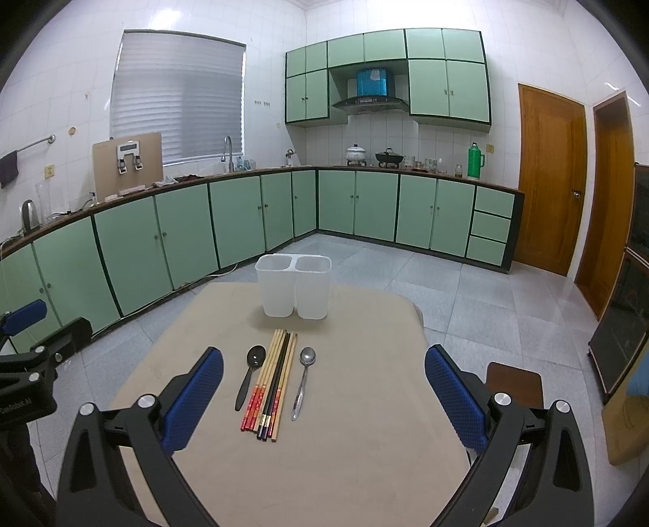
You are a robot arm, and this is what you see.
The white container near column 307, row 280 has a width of 2.6 inches.
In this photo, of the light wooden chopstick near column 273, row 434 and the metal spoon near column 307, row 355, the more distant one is the metal spoon.
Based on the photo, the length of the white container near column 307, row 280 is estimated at 5.2 inches.
